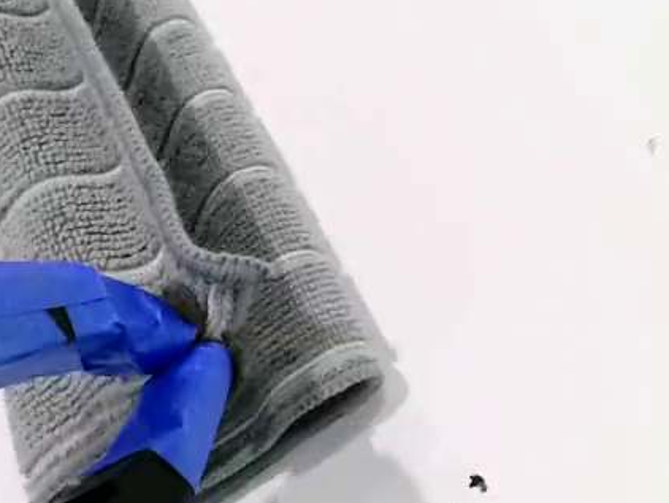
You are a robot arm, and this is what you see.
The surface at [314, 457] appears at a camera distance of 7 in.
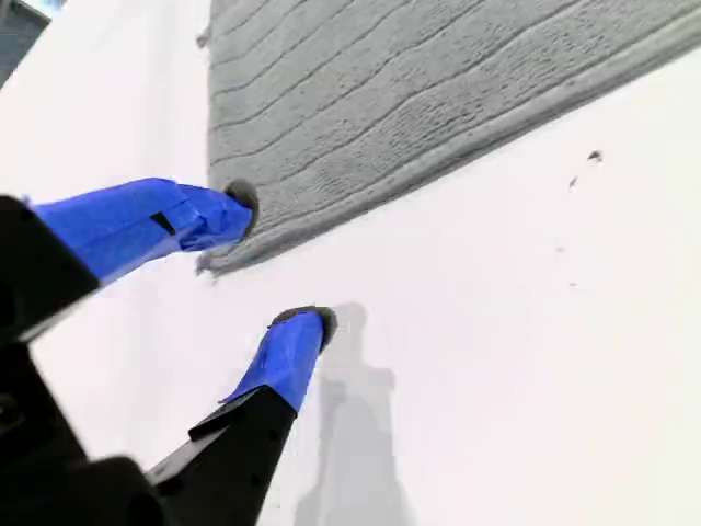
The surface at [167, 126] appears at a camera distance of 12 in.
